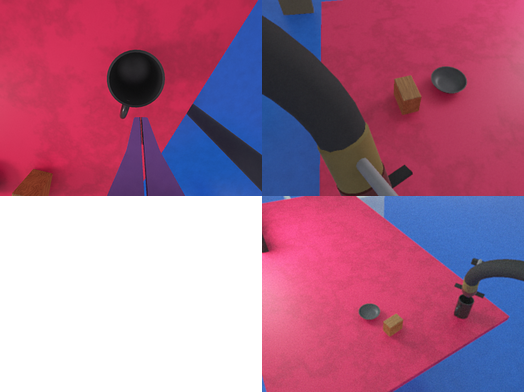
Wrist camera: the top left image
<question>If the hand keeps moving straight where it points, how far until the fingertips are level with the mug at (135, 79)? Use a full sentence.</question>
<answer>For the fingertips to be even with the mug at (135, 79), the arm must advance 13.3 cm.</answer>
